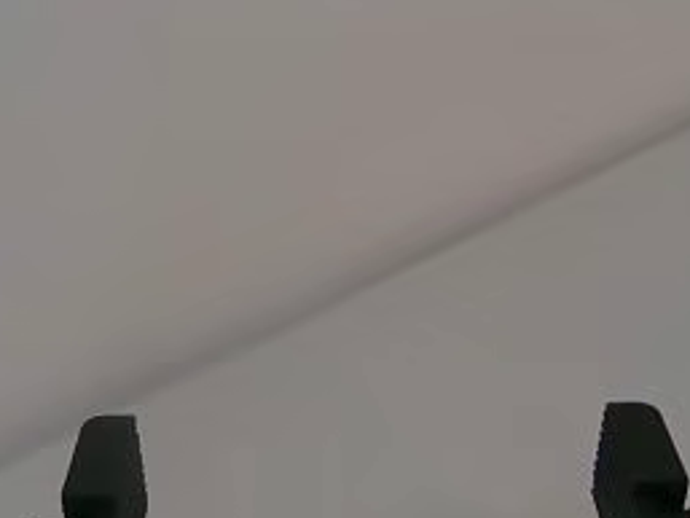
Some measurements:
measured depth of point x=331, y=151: 0.41m
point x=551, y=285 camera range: 0.41m
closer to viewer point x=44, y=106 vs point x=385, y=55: point x=44, y=106
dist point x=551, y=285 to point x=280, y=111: 0.13m
